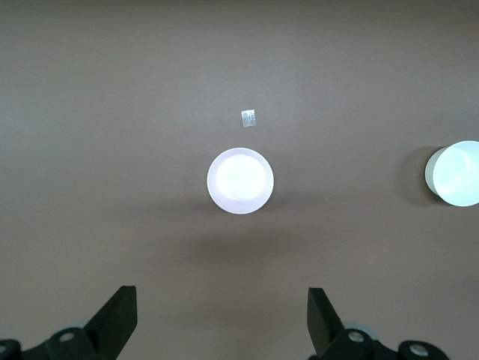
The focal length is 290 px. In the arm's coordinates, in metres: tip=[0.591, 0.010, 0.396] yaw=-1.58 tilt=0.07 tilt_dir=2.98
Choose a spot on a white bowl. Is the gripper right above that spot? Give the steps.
White bowl: at (240, 180)
Going straight down, the gripper lands at: (238, 182)
Error right in the picture ≈ 0.003 m
Error up in the picture ≈ 0.005 m
Picture right, in the arm's axes = (cos(yaw), sin(yaw)) = (cos(-1.58), sin(-1.58)) = (-0.009, -1.000)
Picture up, in the arm's axes = (-sin(yaw), cos(yaw)) = (1.000, -0.009)
Move = error right × picture right + error up × picture up = 0.003 × (-0.009, -1.000) + 0.005 × (1.000, -0.009) = (0.005, -0.003) m
Target = tip + move = (0.591, 0.010) + (0.005, -0.003) = (0.596, 0.007) m
Length of the move = √(0.005² + (-0.003)²) = 0.006 m
Lined up (within 0.02 m)? 0.006 < 0.02, so yes
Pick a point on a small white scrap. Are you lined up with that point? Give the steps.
Small white scrap: at (248, 116)
Going straight down, the gripper lands at: (238, 182)
Error right in the picture ≈ 0.021 m
Error up in the picture ≈ 0.125 m
Picture right, in the arm's axes = (cos(yaw), sin(yaw)) = (cos(-1.58), sin(-1.58)) = (-0.009, -1.000)
Picture up, in the arm's axes = (-sin(yaw), cos(yaw)) = (1.000, -0.009)
Move = error right × picture right + error up × picture up = 0.021 × (-0.009, -1.000) + 0.125 × (1.000, -0.009) = (0.125, -0.022) m
Target = tip + move = (0.591, 0.010) + (0.125, -0.022) = (0.716, -0.012) m
Length of the move = √(0.125² + (-0.022)²) = 0.127 m
Lined up (within 0.02 m)? 0.127 ≥ 0.02, so no
